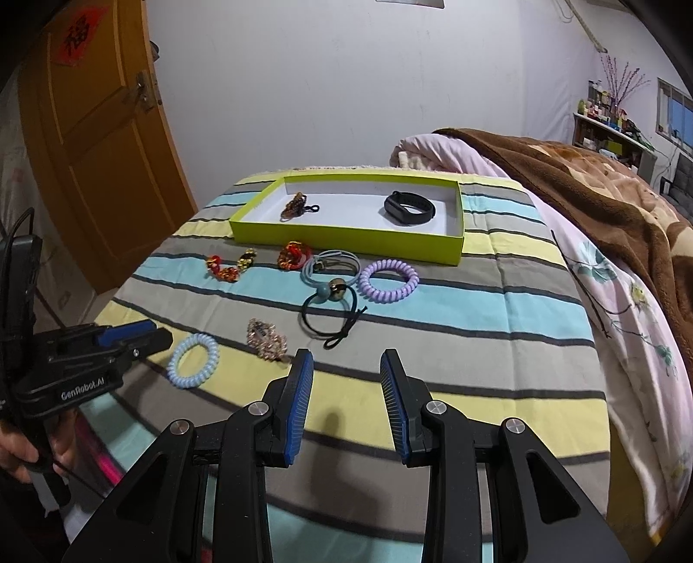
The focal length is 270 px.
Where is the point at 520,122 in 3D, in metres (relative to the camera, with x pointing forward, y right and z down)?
(1.213, 1.167, -1.116)

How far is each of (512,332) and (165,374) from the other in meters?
0.298

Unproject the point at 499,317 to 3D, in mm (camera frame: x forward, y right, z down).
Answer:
(195, 129, 22)

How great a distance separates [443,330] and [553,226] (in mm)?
348

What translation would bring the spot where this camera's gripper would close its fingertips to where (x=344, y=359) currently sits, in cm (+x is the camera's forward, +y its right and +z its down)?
(6.1, -0.2, 1.4)

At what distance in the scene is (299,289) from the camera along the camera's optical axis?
250 mm

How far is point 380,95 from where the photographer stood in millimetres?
1070

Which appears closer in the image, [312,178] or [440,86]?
[312,178]

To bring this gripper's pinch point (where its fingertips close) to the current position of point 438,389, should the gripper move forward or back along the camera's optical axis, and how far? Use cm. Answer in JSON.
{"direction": "forward", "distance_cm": 3.4}

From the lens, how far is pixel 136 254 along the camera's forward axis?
1067 millimetres

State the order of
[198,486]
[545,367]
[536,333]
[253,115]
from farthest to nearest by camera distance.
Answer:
[253,115] > [536,333] > [545,367] > [198,486]

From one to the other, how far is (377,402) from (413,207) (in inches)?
10.33

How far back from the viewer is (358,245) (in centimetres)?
26.7

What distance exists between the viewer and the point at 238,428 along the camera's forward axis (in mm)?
68

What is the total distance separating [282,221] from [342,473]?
30.7cm

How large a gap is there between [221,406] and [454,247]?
9.41 inches

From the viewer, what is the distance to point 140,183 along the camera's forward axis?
827 mm

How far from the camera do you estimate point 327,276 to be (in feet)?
0.847

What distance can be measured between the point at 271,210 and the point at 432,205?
0.767 feet

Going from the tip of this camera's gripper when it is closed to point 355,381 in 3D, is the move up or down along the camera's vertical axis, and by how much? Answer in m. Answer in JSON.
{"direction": "down", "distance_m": 0.026}

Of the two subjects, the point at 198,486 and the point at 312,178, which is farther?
the point at 312,178

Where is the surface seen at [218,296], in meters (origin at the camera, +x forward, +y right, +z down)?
(0.256, -0.131, 0.006)

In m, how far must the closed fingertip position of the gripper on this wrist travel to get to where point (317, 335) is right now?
0.083

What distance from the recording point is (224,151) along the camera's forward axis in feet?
3.711

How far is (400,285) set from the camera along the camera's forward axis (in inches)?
9.35

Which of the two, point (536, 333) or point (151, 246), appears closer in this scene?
point (536, 333)

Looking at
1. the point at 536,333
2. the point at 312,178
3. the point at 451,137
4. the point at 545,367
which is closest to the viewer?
the point at 545,367
